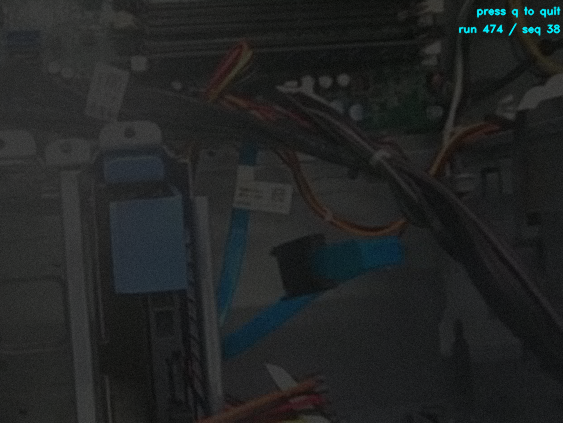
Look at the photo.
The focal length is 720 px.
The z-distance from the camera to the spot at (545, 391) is thirty-three centimetres.
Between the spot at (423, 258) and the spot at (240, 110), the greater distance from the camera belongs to the spot at (423, 258).
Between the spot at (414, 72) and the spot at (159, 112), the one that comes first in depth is the spot at (159, 112).
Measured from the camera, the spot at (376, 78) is thirty-seven centimetres away.
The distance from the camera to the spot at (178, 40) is thirty-three centimetres.
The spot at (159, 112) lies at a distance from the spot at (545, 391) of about twenty centimetres.
